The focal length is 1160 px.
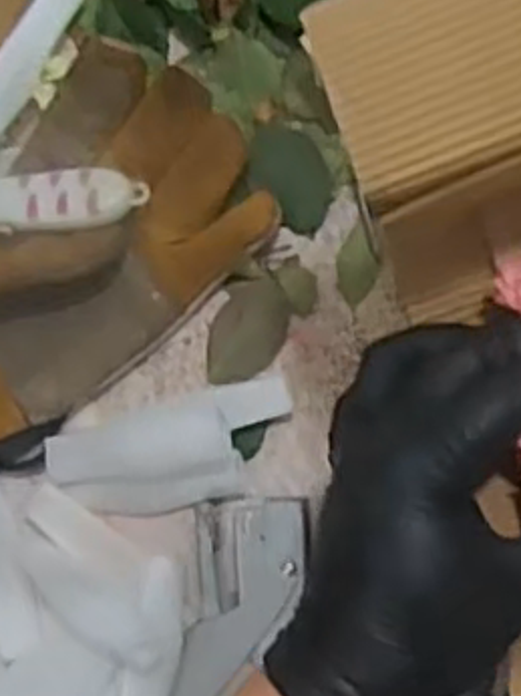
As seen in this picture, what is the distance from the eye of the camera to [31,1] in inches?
21.34

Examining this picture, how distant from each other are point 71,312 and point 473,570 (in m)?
0.254

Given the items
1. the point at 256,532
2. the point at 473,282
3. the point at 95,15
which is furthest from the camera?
the point at 95,15

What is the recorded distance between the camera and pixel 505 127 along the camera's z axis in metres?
0.315

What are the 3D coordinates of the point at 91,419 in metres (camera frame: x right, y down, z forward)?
(-0.078, 0.033, 0.538)

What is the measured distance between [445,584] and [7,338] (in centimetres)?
26.8

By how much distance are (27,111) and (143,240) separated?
0.091 m

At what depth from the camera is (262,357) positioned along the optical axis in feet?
1.706

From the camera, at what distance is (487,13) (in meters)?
0.309

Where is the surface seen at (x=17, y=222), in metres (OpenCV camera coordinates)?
(-0.105, -0.054, 0.507)

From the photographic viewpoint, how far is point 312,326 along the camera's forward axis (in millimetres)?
521

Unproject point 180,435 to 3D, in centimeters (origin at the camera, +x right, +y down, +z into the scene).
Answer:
(-3.3, 3.7, 48.1)

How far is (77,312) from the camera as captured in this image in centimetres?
52.7

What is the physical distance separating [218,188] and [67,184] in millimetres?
65

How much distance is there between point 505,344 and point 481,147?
6.5cm

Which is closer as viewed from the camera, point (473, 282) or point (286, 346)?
point (473, 282)

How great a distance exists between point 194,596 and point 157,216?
0.169 m

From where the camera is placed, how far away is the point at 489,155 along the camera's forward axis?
1.038 feet

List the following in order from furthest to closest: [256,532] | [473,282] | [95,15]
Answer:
[95,15], [256,532], [473,282]

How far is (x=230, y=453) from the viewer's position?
1.613ft

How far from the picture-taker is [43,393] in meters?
0.513

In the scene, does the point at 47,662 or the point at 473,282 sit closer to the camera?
the point at 473,282
